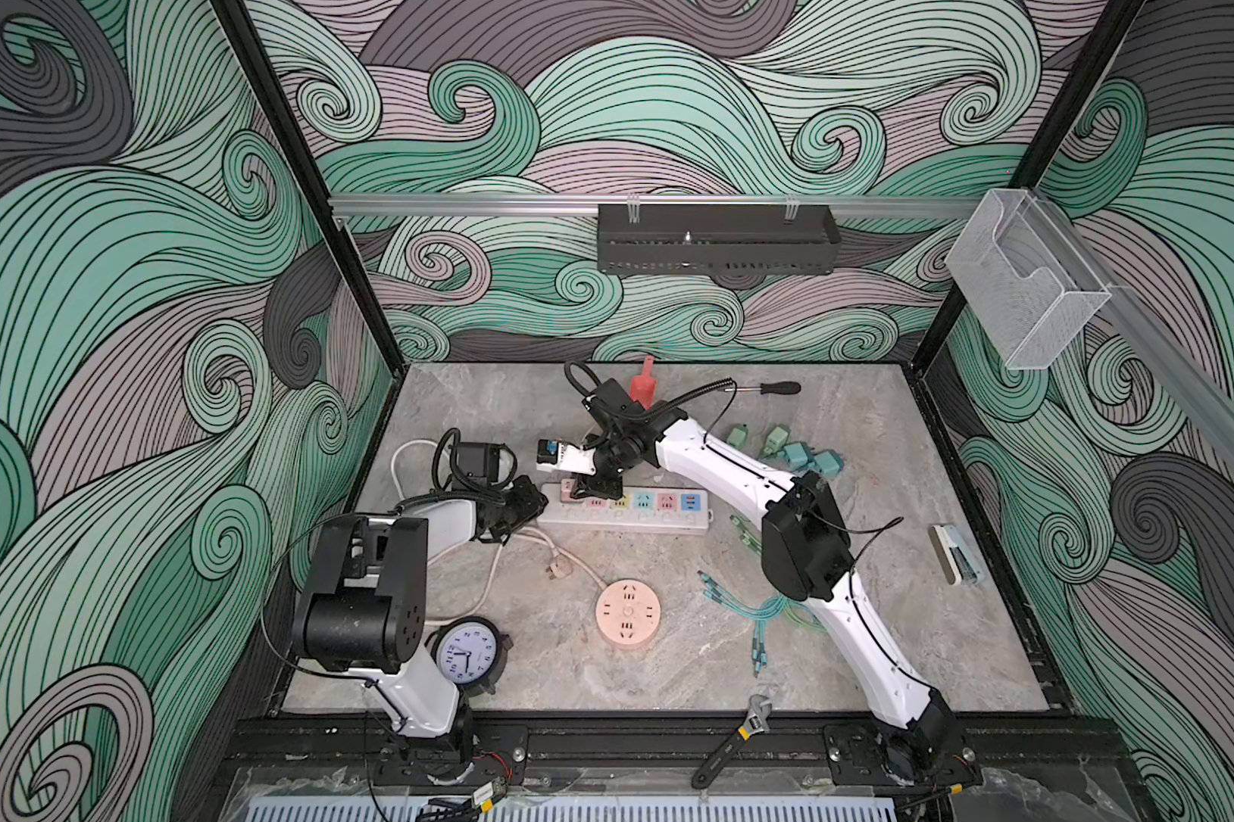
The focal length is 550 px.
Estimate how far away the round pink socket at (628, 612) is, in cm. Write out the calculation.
Opposite edges: (604, 636), (653, 588)
Actual size ≈ 10.4 cm
Size in the image = √((653 − 604)² + (636 − 588)²) = 69 px
Distance from the camera = focal length × actual size ÷ size in the image = 550 × 10.4 ÷ 69 = 82.9 cm
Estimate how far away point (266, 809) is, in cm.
71.5
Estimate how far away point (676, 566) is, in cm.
93.2
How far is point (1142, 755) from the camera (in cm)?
73.7
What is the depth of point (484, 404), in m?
1.166
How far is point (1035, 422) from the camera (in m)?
0.937
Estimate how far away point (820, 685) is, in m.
0.813
